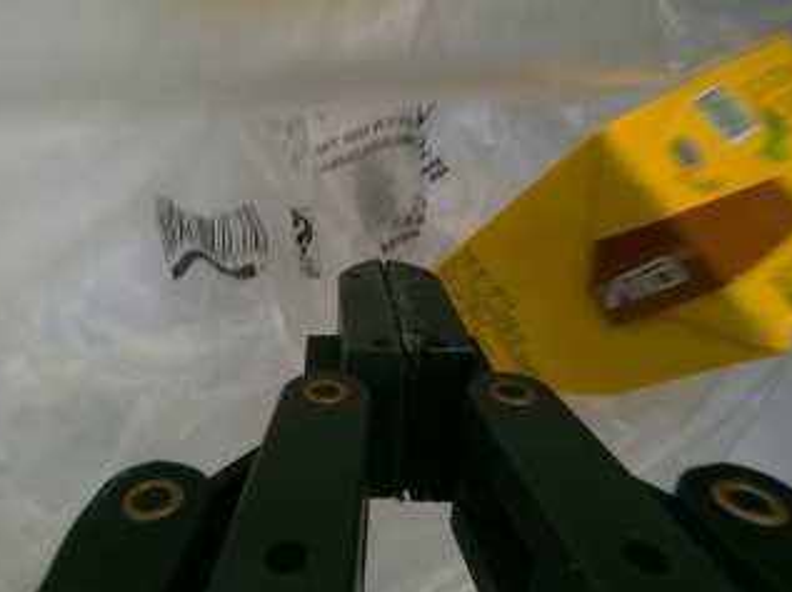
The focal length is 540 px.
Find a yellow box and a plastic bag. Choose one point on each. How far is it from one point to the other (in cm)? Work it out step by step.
Yellow box: at (648, 273), depth ≈ 8.3 cm
Plastic bag: at (31, 358), depth ≈ 14.7 cm
Difference in the image plane ≈ 13.2 cm
Depth difference = 14.7 - 8.3 = 6.4 cm
Total distance = sqrt(difference in the image plane^2 + depth difference^2) = sqrt(13.2^2 + 6.4^2) = 14.7 cm
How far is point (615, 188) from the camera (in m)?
0.08
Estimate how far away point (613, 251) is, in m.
0.09
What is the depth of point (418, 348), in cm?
8.2
